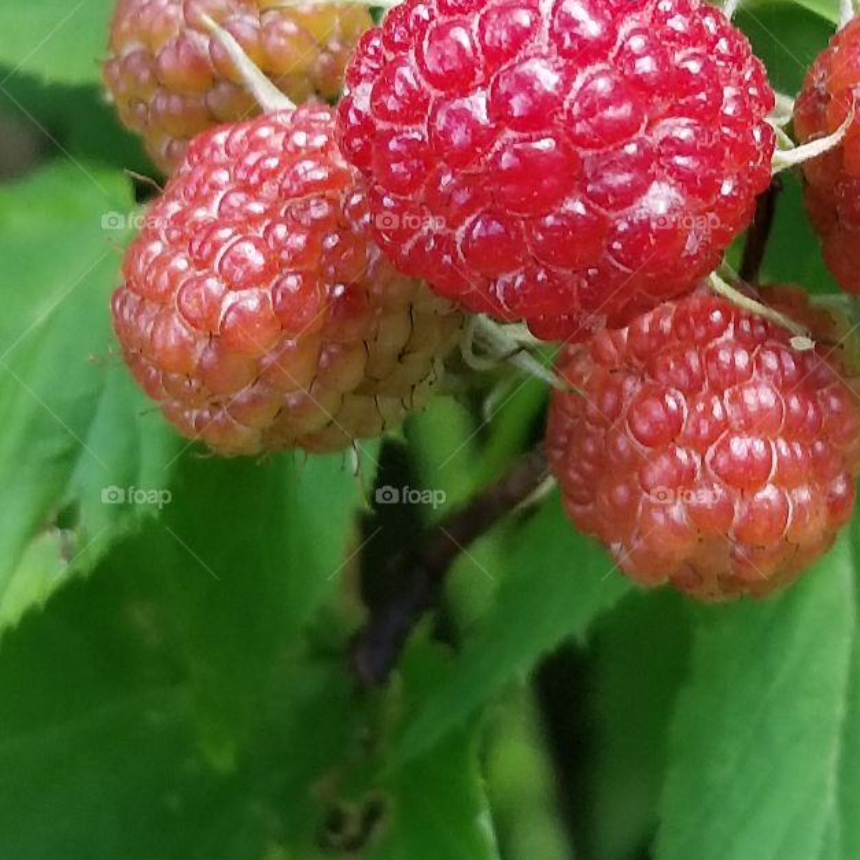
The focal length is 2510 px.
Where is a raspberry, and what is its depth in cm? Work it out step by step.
Location: (557, 129)
Edges: (339, 115), (771, 147)
Span in the image = √((771 - 339)² + (147 - 115)²) = 433 px
Actual span ≈ 1.4 cm
Depth = focal length × actual span / span in the image = 2510 × 1.4 / 433 = 8.1 cm
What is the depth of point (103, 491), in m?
0.099
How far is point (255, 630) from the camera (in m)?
0.108
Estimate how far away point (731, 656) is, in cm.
10.8
